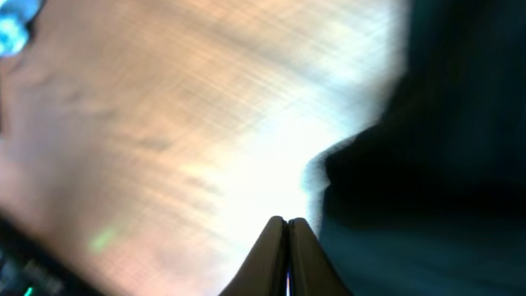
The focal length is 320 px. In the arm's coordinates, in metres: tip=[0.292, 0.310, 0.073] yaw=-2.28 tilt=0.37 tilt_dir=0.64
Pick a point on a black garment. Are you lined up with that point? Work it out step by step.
Black garment: at (465, 211)
Where the gripper would land: (343, 134)
Error right in the image ~ 0.062 m
Error up in the image ~ -0.029 m
Image right, in the arm's axes = (cos(yaw), sin(yaw)) = (cos(-2.28), sin(-2.28)) = (-0.651, -0.759)
Image up, in the arm's axes = (-sin(yaw), cos(yaw)) = (0.759, -0.651)
Move = error right * image right + error up * image up = 0.062 * (-0.651, -0.759) + (-0.029) * (0.759, -0.651) = (-0.062, -0.028) m
New position = tip + move = (0.292, 0.310) + (-0.062, -0.028) = (0.230, 0.282) m
Length of the move = sqrt((-0.062)**2 + (-0.028)**2) = 0.068 m
Lined up (within 0.02 m)? 0.068 >= 0.02, so no
